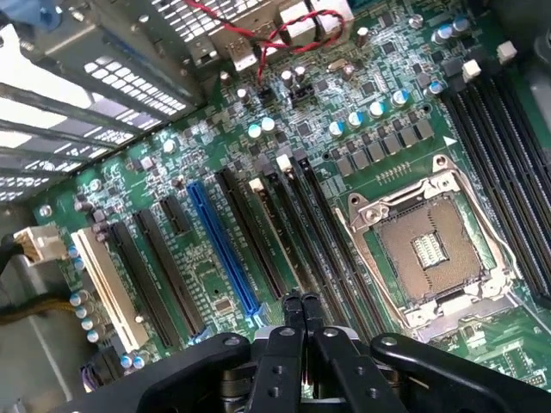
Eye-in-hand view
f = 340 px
Q: Estimate the real-world distance between the empty processor socket located at x=425, y=249 and point x=239, y=366. [inches]
A: 6.0 inches.
Q: How far from the camera would you say the empty processor socket located at x=425, y=249 is in inches?
A: 8.2 inches.
Q: Depth check: is point x=239, y=366 in front of point x=502, y=151 from the camera's point of view?
A: Yes.
Q: what's the real distance point x=443, y=235 to point x=502, y=151
[inches]
A: 2.3 inches.
Q: Estimate the distance that separates point x=167, y=174 and point x=486, y=236. [inches]
A: 8.0 inches.
Q: what is distance between point x=88, y=337 and point x=264, y=214
[inches]
A: 5.7 inches.
Q: What is the depth value of point x=88, y=337 in inches?
A: 8.9 inches.
Q: Looking at this photo, what's the depth of point x=167, y=174 in inches?
A: 8.8 inches.
